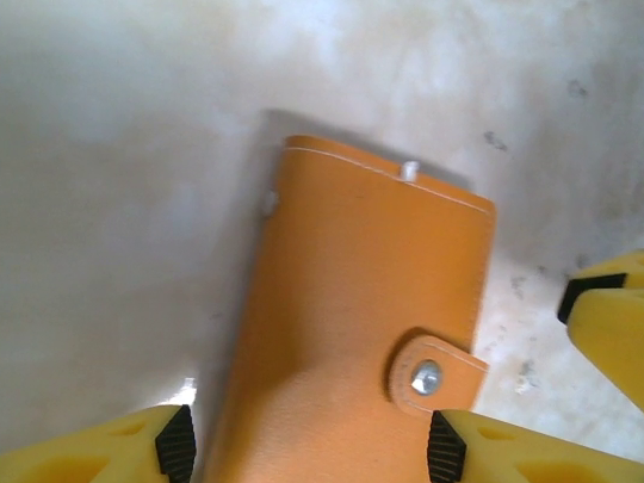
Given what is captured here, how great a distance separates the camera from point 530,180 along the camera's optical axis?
173 millimetres

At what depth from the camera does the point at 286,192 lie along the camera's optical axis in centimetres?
10.3

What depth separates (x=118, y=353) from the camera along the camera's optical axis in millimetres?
96

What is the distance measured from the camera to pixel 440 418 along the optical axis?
0.283 feet

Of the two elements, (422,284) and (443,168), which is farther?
(443,168)

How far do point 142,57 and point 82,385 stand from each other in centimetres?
6.7

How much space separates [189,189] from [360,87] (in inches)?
2.12

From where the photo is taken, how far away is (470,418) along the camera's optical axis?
84 mm

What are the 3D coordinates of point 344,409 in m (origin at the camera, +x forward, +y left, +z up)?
(0.113, -0.005, -0.041)

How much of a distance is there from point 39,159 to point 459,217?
101 mm

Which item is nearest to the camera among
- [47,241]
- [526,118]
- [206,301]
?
[47,241]

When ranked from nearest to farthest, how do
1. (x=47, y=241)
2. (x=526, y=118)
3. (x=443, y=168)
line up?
(x=47, y=241) < (x=443, y=168) < (x=526, y=118)

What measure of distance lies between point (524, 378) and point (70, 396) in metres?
0.17

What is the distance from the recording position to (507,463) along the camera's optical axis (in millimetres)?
68

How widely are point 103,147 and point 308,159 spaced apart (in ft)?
0.14

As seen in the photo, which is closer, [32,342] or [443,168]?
[32,342]

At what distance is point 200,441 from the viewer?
4.31 inches

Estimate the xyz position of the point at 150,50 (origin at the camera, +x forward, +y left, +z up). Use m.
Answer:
(0.094, 0.034, 0.038)

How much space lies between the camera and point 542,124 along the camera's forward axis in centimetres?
17.4

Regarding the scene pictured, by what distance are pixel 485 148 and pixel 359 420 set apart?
9.6cm

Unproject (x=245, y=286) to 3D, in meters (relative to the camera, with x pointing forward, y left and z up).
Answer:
(0.112, 0.018, -0.011)

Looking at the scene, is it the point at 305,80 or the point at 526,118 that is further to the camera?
the point at 526,118

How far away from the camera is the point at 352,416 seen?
0.12m
